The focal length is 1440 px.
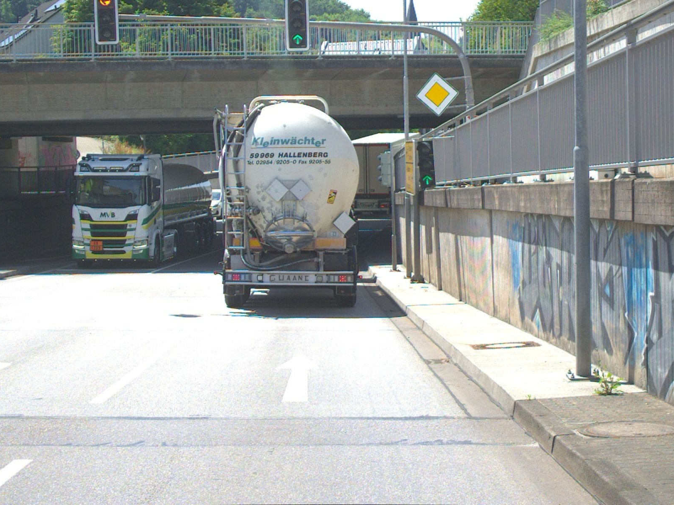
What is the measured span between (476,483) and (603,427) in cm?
163

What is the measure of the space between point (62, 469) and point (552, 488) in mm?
3150

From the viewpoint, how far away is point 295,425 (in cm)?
1134

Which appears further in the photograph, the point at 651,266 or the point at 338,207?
the point at 338,207

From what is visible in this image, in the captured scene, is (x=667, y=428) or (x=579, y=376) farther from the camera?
(x=579, y=376)

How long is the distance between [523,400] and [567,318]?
14.1 feet

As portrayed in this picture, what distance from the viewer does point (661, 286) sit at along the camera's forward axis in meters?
11.4

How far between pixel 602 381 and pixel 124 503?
212 inches

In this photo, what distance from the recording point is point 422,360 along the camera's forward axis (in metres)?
16.7

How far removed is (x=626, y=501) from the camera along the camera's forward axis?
765 cm

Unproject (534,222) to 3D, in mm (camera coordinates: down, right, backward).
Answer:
(-377, 2520, -18399)

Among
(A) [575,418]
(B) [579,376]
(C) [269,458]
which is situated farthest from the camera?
(B) [579,376]

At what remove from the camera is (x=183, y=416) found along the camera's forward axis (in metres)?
11.9

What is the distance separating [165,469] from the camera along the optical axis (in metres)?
9.34

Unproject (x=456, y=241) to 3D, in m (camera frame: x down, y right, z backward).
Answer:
(-0.22, 2.44, -29.41)

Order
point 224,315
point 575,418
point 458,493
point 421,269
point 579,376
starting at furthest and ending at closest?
point 421,269 > point 224,315 > point 579,376 > point 575,418 > point 458,493

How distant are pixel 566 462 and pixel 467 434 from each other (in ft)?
4.75

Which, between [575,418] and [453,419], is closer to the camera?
[575,418]

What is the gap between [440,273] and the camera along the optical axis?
3431 cm

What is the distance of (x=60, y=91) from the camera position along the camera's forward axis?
47218mm

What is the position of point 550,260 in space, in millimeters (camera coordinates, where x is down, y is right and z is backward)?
(89, 2503, -16956)

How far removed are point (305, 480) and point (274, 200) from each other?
16.1m

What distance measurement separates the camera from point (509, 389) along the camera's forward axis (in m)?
12.8
